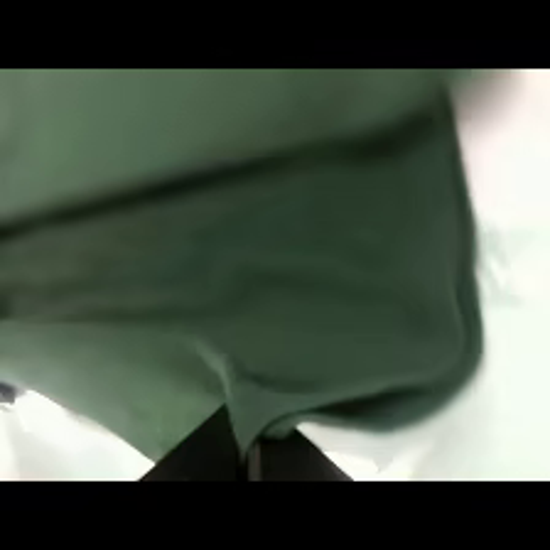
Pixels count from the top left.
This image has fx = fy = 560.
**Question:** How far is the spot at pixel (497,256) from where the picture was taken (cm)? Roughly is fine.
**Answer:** 21 cm or so.

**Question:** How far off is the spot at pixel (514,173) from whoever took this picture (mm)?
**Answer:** About 196 mm.

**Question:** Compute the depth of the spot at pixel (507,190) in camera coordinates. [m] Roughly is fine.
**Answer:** Its depth is about 0.20 m.

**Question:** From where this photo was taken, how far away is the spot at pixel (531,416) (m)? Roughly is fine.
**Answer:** 0.22 m from the camera.

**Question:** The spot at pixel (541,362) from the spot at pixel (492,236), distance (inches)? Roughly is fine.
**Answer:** That's roughly 2 in.

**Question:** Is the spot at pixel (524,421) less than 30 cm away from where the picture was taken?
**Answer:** yep

